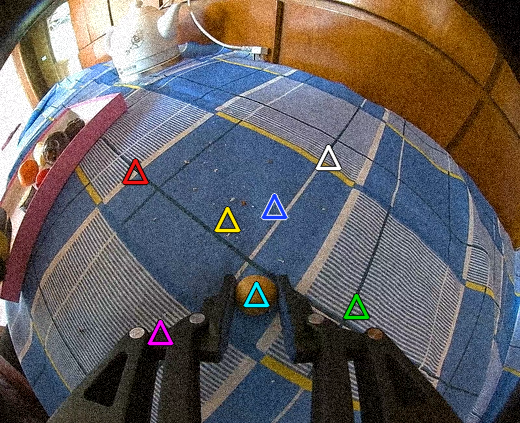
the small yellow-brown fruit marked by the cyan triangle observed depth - 10.4 cm
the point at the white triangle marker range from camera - 17.2 cm
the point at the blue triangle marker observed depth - 14.8 cm
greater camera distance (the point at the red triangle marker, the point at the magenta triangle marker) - The point at the red triangle marker
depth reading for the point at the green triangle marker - 11.7 cm
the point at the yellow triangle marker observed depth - 14.1 cm
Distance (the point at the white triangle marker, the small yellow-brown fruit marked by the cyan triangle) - 14.1 cm
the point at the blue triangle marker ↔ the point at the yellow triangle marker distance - 3.7 cm
